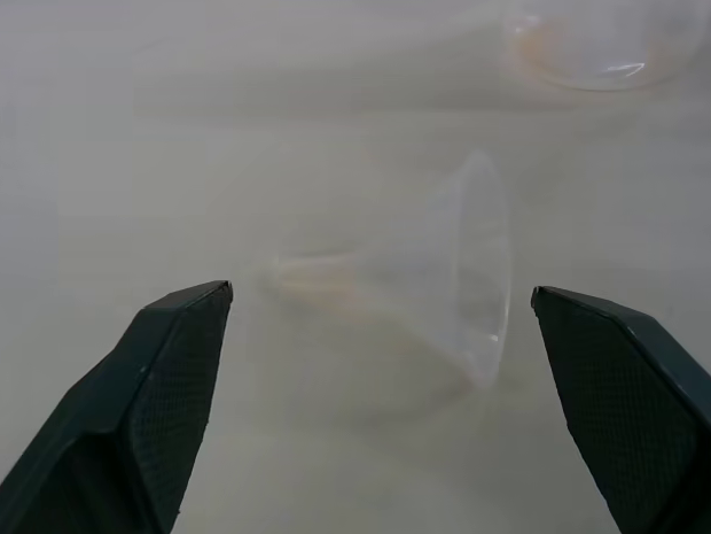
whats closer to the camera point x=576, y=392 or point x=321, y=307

Point x=576, y=392

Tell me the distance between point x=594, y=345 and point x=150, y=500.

7.4cm

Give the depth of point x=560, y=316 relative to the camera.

9.2cm

